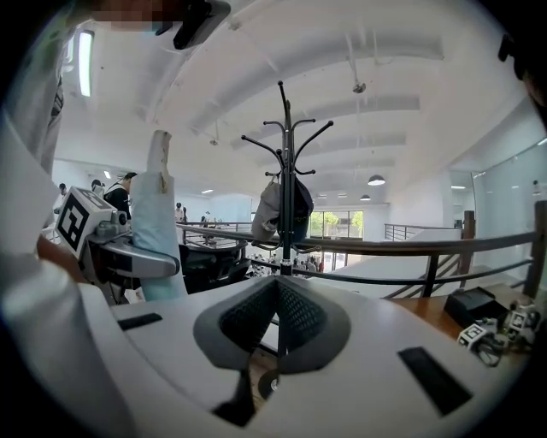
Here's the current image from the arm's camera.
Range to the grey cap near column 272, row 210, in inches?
About 20.9 in.
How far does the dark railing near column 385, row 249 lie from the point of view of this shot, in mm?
588 mm, roughly.
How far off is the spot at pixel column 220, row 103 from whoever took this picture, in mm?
It's about 2185 mm away.
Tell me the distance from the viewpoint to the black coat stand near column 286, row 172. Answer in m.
Looks like 0.513 m.
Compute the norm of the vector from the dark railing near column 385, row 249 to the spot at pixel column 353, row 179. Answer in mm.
They're about 5170 mm apart.
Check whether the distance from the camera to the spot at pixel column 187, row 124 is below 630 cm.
Yes.
